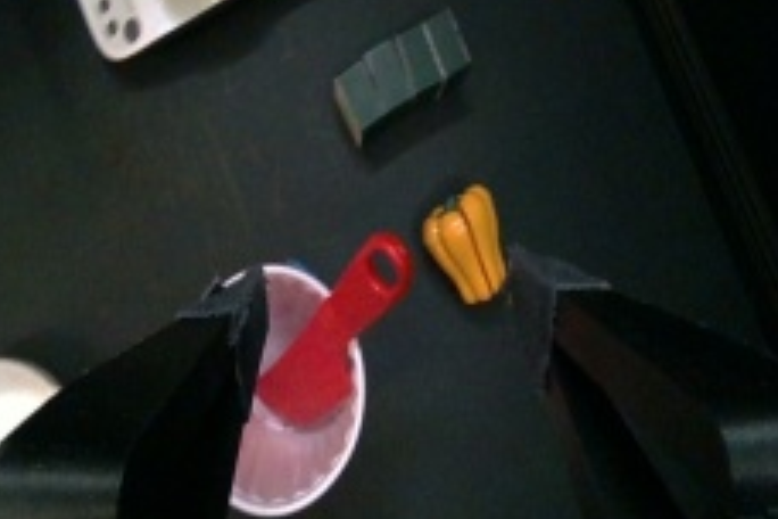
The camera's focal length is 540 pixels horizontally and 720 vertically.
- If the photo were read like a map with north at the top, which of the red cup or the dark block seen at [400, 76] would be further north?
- The dark block
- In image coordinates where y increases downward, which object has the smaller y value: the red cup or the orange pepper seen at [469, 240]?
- The orange pepper
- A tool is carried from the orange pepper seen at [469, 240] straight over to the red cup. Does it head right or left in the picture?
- Left
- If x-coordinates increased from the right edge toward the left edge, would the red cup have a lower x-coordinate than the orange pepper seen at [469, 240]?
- No
